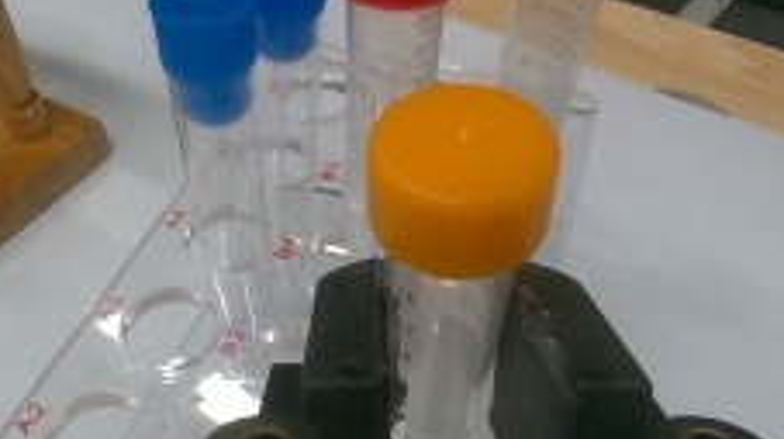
which farther the blue cap @ [198, 5] or the orange cap @ [464, 139] ... The blue cap
breadth of the orange cap @ [464, 139] ... 1.6 centimetres
